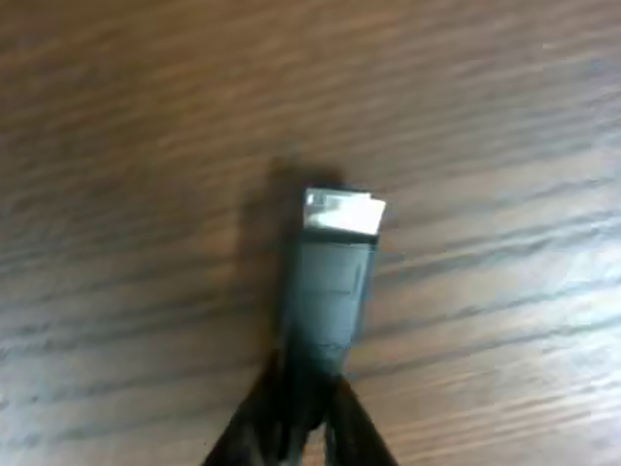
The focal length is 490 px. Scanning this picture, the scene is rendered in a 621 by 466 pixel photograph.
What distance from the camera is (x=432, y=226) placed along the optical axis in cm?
8.5

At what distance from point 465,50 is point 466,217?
0.027 meters

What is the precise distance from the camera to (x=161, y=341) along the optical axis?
9.0 cm

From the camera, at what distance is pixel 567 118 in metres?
0.079

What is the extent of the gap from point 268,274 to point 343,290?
0.54 inches

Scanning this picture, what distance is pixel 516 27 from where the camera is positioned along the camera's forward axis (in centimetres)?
7.4

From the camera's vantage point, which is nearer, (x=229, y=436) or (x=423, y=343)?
(x=229, y=436)

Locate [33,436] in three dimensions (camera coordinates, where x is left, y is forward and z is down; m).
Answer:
(0.056, 0.097, 0.041)

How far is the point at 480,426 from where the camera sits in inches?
4.03

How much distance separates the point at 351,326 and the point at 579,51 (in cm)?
5.7

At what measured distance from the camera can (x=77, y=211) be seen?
8.0 cm

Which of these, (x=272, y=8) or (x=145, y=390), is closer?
(x=272, y=8)

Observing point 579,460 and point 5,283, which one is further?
point 579,460

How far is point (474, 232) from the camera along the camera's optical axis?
8.6cm

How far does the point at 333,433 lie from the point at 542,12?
7.0cm

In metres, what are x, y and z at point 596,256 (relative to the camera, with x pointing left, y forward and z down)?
(-0.052, 0.089, 0.004)

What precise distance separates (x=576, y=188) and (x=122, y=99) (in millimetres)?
76

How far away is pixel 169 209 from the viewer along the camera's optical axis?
81 millimetres

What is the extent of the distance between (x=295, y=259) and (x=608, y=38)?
0.059 meters

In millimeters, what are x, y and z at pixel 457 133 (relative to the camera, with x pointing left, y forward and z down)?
(-24, 79, -16)

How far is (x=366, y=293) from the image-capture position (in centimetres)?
8.6
